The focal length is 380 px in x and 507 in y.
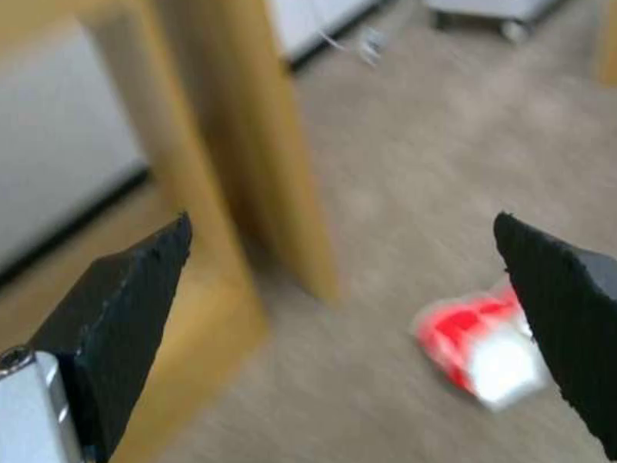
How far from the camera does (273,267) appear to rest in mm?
724

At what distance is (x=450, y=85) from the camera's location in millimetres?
944

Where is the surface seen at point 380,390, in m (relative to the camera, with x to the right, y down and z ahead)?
(0.099, 0.163, 0.510)

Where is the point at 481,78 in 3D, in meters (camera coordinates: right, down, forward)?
(0.438, -0.289, 0.923)

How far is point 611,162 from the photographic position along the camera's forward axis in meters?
0.629

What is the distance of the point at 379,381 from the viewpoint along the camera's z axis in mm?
518

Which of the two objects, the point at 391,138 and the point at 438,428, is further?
the point at 391,138

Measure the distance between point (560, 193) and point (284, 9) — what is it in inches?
35.49

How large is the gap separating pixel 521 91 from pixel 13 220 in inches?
47.81

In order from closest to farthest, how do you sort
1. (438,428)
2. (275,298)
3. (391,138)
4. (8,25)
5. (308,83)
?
1. (8,25)
2. (438,428)
3. (275,298)
4. (391,138)
5. (308,83)

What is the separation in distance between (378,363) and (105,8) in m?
0.457

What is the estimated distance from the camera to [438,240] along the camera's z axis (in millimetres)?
638

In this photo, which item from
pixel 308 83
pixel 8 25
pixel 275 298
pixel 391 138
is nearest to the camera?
pixel 8 25

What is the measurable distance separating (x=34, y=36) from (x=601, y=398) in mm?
418

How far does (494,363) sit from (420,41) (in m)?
0.931

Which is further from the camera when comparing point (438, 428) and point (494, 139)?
point (494, 139)

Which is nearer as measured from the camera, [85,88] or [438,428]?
[438,428]

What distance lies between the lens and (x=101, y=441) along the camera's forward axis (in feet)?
0.260

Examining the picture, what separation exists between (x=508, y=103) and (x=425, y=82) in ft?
0.769

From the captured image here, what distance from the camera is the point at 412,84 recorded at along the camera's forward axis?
100.2cm

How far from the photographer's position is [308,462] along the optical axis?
484 mm

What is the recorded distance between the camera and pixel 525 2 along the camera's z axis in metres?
0.928

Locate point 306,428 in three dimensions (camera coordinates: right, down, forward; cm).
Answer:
(-0.2, 20.2, 51.0)
